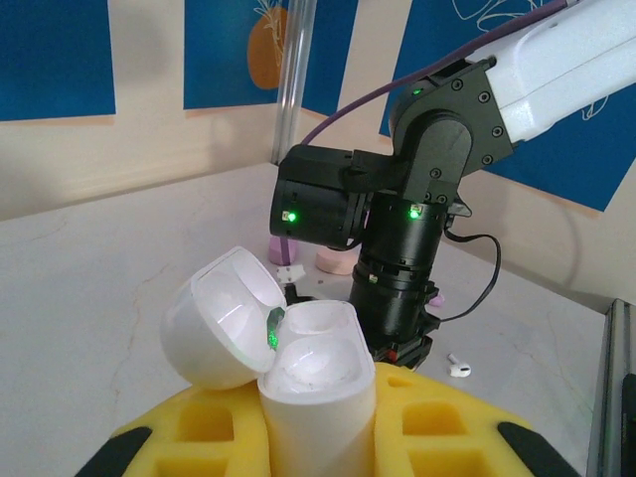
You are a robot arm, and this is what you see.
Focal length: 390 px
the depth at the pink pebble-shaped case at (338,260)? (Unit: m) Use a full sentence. The camera sees the pink pebble-shaped case at (338,260) at a depth of 0.544 m.
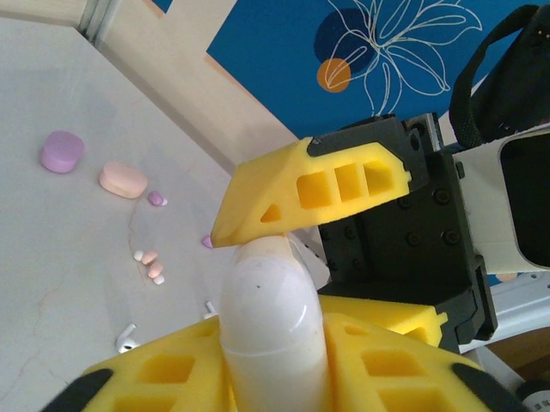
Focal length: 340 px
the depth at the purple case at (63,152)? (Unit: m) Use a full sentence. The camera sees the purple case at (63,152) at a depth of 0.406 m.
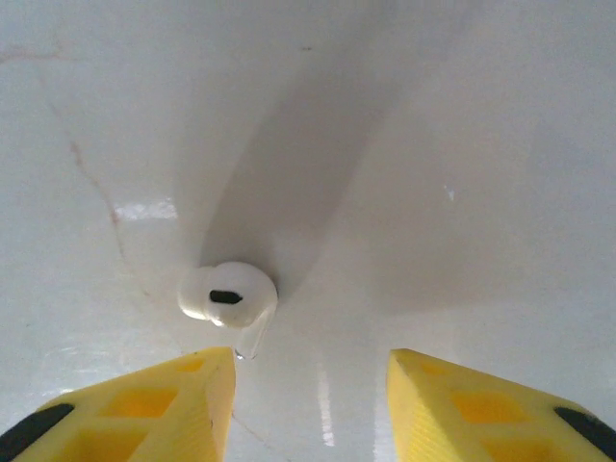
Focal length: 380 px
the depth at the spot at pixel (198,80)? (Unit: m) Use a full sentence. The camera sees the spot at pixel (198,80) at a depth of 0.069 m.
